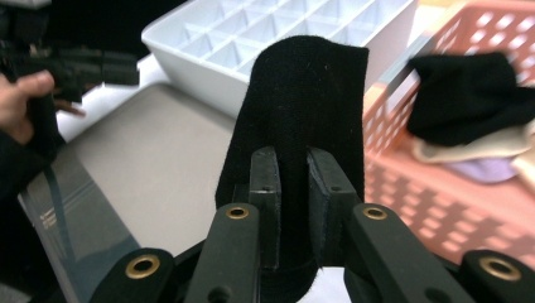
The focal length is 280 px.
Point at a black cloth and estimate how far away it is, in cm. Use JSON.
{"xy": [472, 102], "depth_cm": 20.6}
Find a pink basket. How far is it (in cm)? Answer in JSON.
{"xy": [464, 216], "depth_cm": 14.5}
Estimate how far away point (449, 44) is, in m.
0.259
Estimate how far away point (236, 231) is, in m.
0.063
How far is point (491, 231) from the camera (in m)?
0.140
